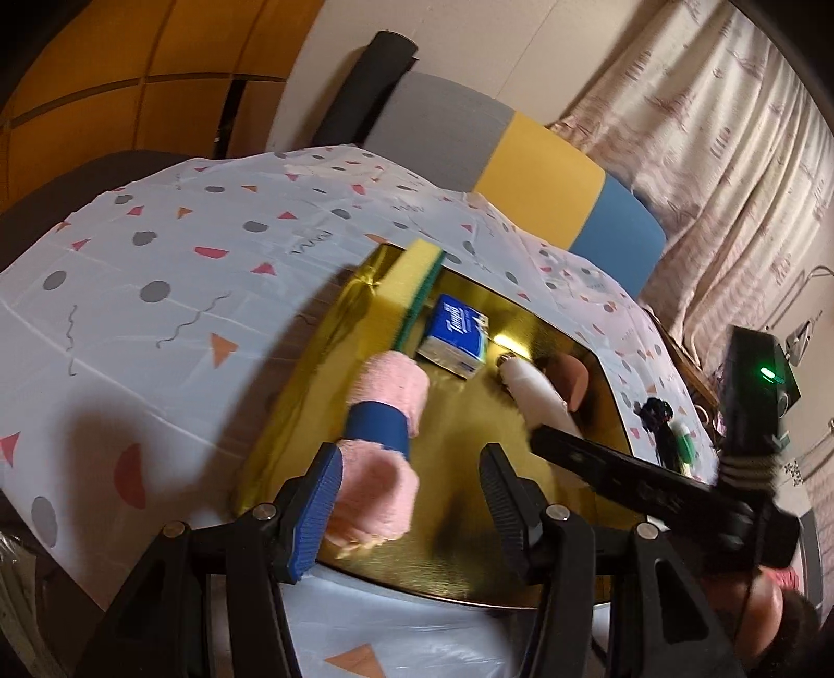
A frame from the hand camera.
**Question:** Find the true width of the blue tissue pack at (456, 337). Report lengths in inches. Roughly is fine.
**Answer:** 2 in

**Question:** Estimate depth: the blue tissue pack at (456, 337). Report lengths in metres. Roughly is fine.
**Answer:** 0.26 m

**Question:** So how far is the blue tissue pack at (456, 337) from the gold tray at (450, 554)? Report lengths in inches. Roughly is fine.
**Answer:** 6 in

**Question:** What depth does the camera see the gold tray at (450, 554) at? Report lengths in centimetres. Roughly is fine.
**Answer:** 17 cm

